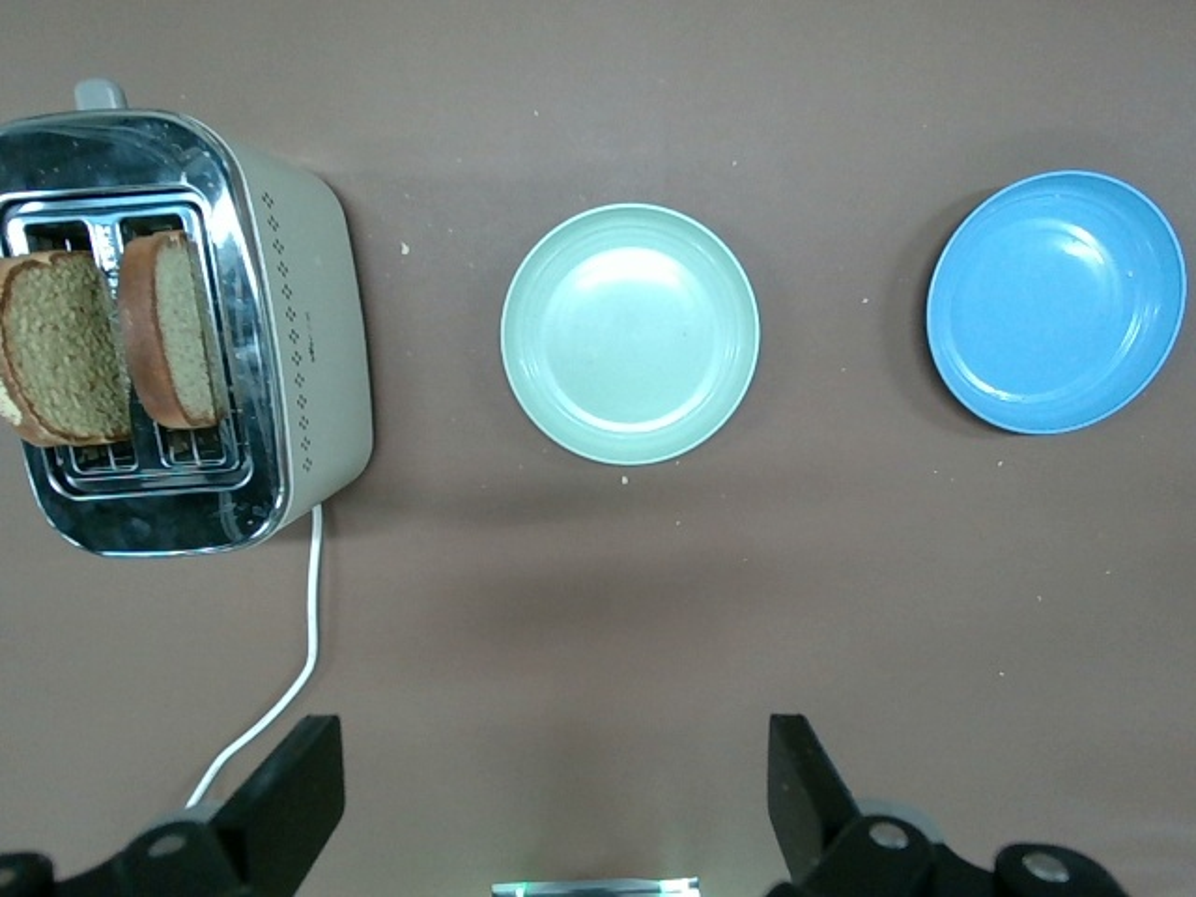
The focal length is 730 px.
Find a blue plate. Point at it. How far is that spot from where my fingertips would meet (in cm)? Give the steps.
Where the fingertips would meet: pixel (558, 730), depth ~ 16.4 cm
Blue plate: pixel (1060, 284), depth ~ 56.0 cm
Forward = object depth - fingertip depth = 56.0 - 16.4 = 39.6 cm
Right of the fingertips ~ 36.7 cm
Down from the fingertips ~ -19.6 cm
Distance = sqrt(forward**2 + right**2 + down**2) = sqrt(39.6**2 + 36.7**2 + (-19.6)**2) = 57.4 cm
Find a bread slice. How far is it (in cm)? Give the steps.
Pixel: (64, 384)
Edges: (65, 251), (65, 443)
Apparent size = 443 - 251 = 192 px
Real size ~ 10.6 cm
Depth = focal length * real size / apparent size = 730 * 10.6 / 192 = 40.3 cm
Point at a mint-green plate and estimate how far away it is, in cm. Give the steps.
Pixel: (628, 316)
Edges: (629, 204), (629, 464)
Apparent size = 464 - 204 = 260 px
Real size ~ 19.9 cm
Depth = focal length * real size / apparent size = 730 * 19.9 / 260 = 55.9 cm
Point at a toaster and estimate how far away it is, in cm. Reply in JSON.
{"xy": [98, 176], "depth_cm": 38.3}
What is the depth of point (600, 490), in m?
0.605
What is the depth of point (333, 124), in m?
0.548
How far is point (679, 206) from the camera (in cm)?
56.0
